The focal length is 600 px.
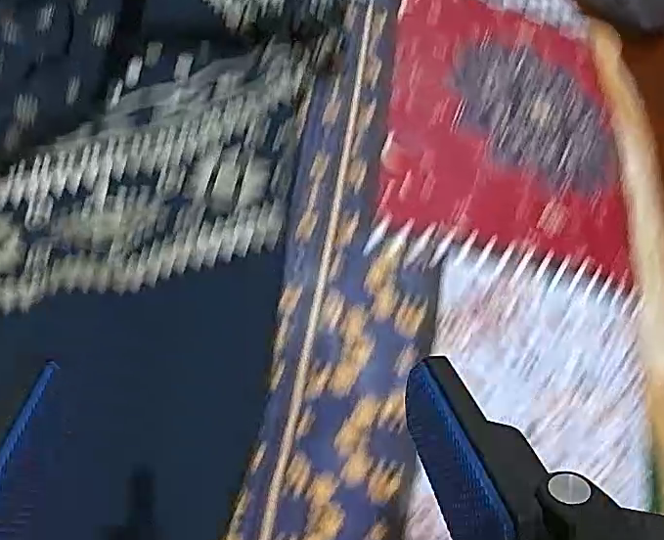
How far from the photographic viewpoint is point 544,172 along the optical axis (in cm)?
30.2

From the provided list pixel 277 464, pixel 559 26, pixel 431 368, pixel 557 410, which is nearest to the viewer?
pixel 431 368

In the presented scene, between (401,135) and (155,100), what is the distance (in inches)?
4.85

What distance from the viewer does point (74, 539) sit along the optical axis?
166mm

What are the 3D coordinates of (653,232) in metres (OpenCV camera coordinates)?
(0.196, -0.018, 0.329)

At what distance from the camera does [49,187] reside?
0.241 metres

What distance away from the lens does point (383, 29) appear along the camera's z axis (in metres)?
0.330

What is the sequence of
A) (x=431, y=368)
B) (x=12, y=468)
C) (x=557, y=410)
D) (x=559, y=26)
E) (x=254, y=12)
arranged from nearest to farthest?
(x=12, y=468) < (x=431, y=368) < (x=557, y=410) < (x=254, y=12) < (x=559, y=26)

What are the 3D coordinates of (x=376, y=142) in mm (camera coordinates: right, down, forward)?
(23, -63, 295)

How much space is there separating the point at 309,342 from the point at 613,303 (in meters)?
0.156

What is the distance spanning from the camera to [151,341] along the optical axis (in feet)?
0.683

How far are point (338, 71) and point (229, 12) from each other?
0.069 metres

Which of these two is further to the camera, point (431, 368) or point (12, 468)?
point (431, 368)

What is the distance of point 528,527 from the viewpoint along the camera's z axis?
7.4 centimetres

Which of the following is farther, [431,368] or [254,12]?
[254,12]

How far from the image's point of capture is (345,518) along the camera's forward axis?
0.206 meters

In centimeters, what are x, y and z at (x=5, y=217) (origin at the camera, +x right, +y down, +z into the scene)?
(-13.8, -2.1, 22.9)

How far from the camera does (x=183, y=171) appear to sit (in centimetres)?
25.2

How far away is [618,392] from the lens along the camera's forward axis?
0.839ft

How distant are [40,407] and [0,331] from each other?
0.129 meters

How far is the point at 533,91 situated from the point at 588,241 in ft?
0.324

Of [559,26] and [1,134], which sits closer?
[1,134]

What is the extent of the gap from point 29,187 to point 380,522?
201 mm
